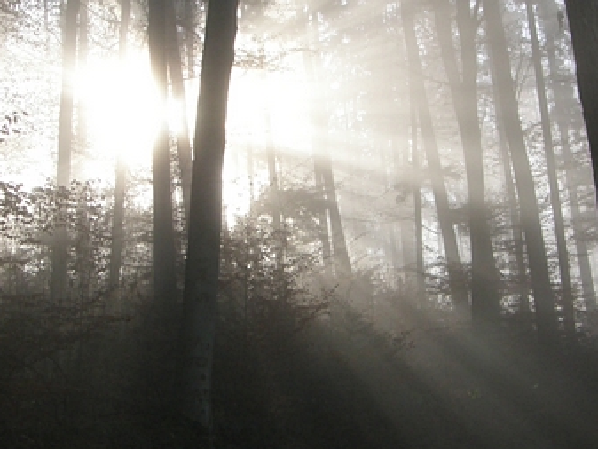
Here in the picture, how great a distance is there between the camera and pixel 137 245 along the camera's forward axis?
616 inches

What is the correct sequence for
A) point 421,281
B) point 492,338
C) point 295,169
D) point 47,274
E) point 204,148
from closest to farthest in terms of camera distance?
point 204,148, point 47,274, point 492,338, point 421,281, point 295,169

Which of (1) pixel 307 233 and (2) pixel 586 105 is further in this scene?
(1) pixel 307 233

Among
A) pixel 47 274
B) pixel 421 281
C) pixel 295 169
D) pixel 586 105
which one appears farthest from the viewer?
pixel 295 169

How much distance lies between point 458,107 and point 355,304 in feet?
15.6

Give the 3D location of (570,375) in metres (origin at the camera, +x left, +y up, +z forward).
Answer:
(-4.97, -2.75, 14.56)

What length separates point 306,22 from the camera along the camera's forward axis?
74.8 feet

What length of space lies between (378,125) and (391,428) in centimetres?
1957

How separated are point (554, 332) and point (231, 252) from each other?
7.42 m

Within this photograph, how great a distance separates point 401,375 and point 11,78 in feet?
52.6

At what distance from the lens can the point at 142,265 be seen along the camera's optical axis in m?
13.5

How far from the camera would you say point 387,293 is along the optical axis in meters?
17.3

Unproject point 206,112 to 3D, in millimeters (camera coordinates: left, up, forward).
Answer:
(1040, 1265, 8842)

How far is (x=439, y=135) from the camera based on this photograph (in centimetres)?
3058

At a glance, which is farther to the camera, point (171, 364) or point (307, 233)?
point (307, 233)

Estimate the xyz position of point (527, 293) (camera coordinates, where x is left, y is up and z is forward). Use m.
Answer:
(-4.94, -1.48, 17.14)

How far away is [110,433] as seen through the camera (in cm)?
798

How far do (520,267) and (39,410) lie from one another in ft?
39.8

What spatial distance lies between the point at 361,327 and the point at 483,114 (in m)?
18.0

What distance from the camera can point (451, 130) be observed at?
3005 cm

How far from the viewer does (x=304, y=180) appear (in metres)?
23.0

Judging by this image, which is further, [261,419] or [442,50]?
[442,50]

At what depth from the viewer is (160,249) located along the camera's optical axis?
38.7 feet
